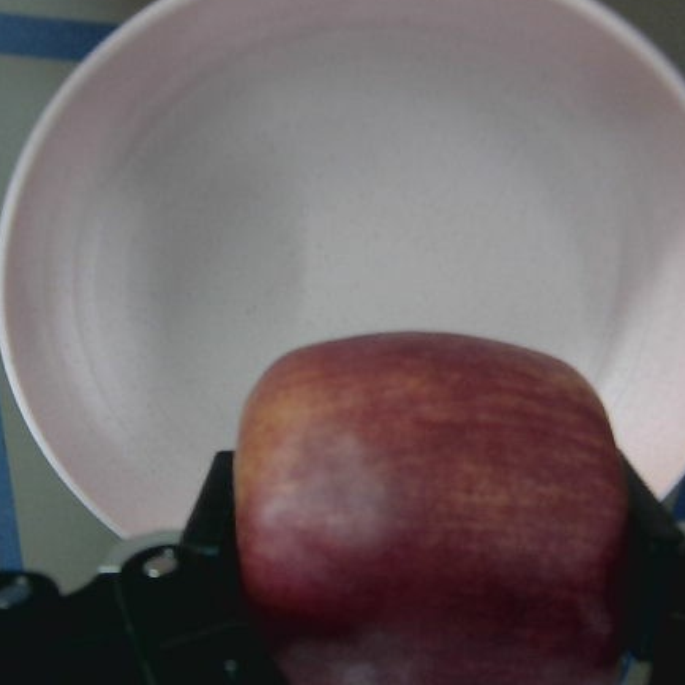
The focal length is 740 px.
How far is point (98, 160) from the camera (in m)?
0.182
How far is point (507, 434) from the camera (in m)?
0.118
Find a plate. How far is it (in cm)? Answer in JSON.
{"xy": [372, 135], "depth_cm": 19.1}
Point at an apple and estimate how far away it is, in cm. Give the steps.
Pixel: (432, 491)
Edge pixels: (236, 508), (625, 508)
Size in pixels = 625 - 236 = 389 px
Real size ≈ 6.3 cm
Distance = focal length × real size / size in pixels = 740 × 6.3 / 389 = 12.0 cm
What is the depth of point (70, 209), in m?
0.187
